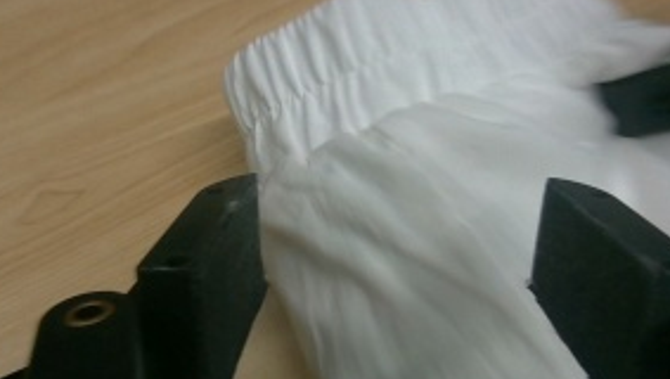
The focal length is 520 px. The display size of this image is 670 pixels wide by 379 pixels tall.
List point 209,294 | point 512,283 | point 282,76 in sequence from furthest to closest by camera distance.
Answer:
point 282,76 → point 512,283 → point 209,294

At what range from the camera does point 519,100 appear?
20.4 cm

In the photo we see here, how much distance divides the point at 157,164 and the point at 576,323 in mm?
150

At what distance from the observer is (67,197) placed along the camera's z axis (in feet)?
0.587

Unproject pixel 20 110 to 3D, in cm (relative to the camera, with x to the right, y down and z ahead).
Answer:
(-12.1, -3.1, 20.2)

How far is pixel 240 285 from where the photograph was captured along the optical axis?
0.292 feet

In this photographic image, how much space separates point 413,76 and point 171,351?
0.531 ft

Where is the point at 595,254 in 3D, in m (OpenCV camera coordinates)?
(0.042, 0.011, 0.082)

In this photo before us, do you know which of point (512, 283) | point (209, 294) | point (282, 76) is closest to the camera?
point (209, 294)

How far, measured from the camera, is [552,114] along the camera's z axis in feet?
0.650

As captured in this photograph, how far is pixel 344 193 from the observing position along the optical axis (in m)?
0.176

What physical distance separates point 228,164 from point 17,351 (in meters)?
0.086

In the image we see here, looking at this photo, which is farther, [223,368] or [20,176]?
[20,176]

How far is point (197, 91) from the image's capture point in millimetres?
210

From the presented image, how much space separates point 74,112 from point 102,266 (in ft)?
0.235

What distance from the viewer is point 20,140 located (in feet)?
0.632

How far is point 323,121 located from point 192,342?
0.439 feet

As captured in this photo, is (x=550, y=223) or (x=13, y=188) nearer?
(x=550, y=223)

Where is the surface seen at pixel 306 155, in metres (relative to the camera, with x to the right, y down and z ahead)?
(-0.010, -0.013, 0.189)

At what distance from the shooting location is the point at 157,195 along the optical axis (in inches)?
7.09

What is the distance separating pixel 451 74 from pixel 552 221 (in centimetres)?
12.9

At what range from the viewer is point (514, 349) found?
0.416 feet

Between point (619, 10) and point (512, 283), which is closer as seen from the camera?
point (512, 283)
